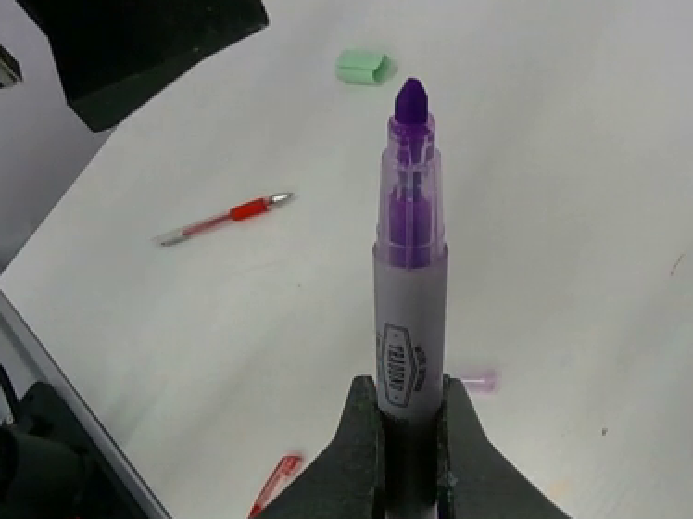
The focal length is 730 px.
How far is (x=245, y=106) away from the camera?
0.624 m

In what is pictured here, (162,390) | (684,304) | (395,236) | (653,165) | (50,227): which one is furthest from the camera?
(50,227)

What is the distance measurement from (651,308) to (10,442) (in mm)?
401

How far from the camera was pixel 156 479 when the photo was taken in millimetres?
498

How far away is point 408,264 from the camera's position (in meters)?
0.102

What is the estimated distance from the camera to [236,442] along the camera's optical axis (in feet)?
1.560

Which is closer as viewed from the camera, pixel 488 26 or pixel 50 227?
pixel 488 26

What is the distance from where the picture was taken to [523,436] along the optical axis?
0.375m

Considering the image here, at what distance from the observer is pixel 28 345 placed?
2.080 feet

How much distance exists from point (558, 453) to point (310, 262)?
22.3cm

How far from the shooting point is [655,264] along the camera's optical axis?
0.377 meters

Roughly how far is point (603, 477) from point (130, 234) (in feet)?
1.439

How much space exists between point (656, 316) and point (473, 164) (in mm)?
162

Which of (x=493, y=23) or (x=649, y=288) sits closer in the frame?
(x=649, y=288)

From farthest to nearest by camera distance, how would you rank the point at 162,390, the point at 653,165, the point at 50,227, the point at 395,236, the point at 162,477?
1. the point at 50,227
2. the point at 162,390
3. the point at 162,477
4. the point at 653,165
5. the point at 395,236

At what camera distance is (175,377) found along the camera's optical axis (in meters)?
0.530

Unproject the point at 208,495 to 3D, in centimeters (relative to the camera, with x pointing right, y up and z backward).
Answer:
(-8.8, -15.2, -46.8)

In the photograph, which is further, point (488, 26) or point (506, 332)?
point (488, 26)

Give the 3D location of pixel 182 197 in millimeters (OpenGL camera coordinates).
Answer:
(-133, 50, -615)

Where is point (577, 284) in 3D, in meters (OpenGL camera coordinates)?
(0.130, -0.014, -0.396)

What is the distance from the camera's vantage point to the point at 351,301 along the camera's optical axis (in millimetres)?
476

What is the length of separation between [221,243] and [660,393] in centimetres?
34.3

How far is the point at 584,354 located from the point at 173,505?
0.933 ft
